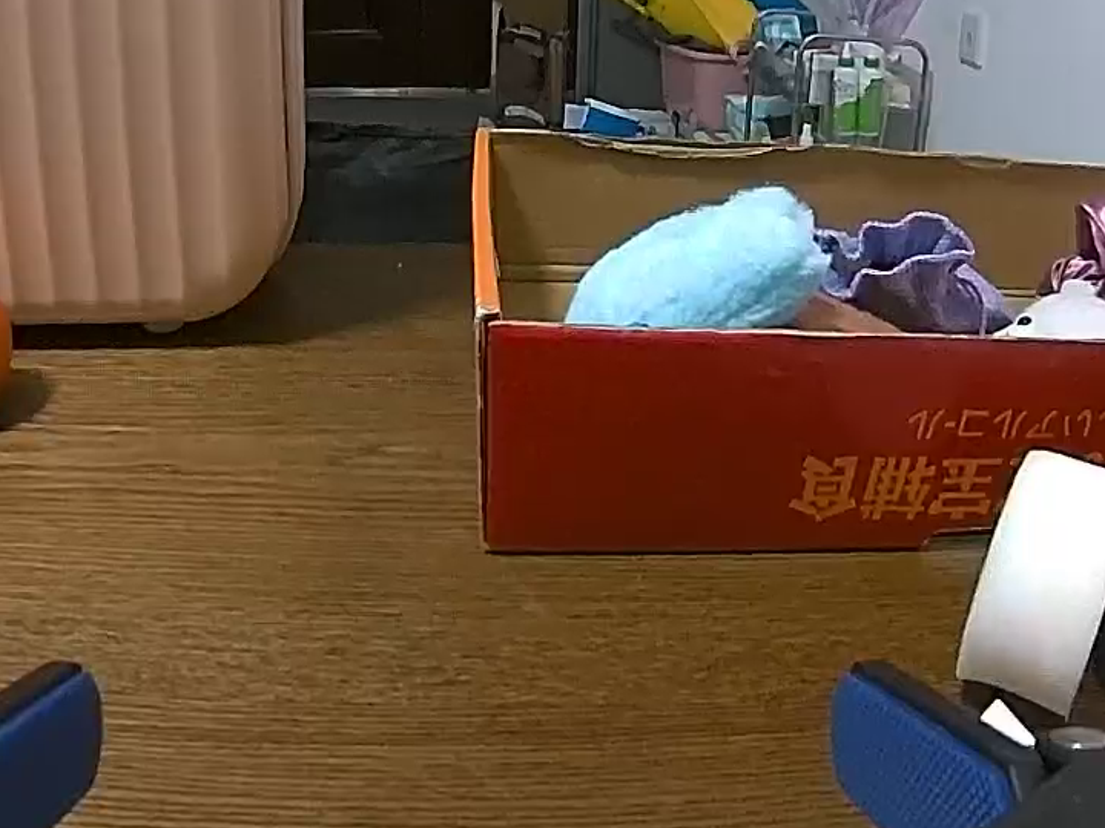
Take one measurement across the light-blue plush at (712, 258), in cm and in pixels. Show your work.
Actual size ≈ 7.0 cm
Edges: (600, 258), (826, 258)
Apparent size = 826 - 600 = 226 px
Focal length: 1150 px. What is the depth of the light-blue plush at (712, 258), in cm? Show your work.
Distance from the camera = focal length * actual size / apparent size = 1150 * 7.0 / 226 = 35.6 cm
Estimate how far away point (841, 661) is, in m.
0.28
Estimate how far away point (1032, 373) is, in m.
0.30
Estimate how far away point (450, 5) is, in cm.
464.8
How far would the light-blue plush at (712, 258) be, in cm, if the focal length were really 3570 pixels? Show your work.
Distance from the camera = focal length * actual size / apparent size = 3570 * 7.0 / 226 = 110.6 cm
